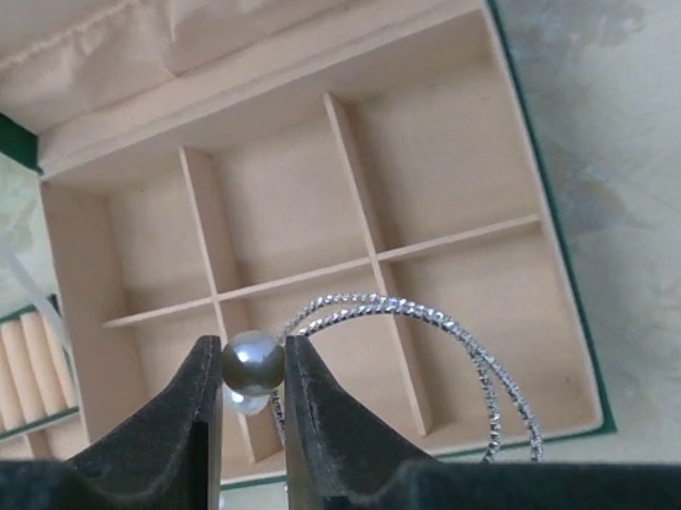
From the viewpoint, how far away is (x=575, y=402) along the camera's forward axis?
0.277 meters

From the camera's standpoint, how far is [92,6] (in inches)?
9.46

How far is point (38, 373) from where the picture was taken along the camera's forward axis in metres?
0.349

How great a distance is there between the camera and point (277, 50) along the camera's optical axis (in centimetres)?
27.4

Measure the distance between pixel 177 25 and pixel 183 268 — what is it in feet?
0.444

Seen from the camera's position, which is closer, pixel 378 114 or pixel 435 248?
pixel 435 248

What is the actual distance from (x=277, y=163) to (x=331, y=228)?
0.146 feet

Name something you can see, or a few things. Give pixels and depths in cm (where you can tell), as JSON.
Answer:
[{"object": "silver hoop", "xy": [448, 338]}, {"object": "green jewelry box", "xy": [295, 200], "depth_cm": 32.6}]

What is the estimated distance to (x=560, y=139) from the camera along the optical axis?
0.301 metres

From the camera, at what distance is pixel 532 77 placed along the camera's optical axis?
0.305 metres

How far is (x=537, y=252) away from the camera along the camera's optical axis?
0.972 feet

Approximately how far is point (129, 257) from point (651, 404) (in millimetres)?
269

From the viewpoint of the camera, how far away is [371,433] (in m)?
0.088

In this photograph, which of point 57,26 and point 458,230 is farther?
point 458,230

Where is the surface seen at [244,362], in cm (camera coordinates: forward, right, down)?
(13.4, -2.1, 2.3)

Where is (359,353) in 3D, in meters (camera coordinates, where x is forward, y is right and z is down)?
(0.314, 0.008, 0.049)

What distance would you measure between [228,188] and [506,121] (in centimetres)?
14.1

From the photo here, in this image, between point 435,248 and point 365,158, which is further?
point 365,158
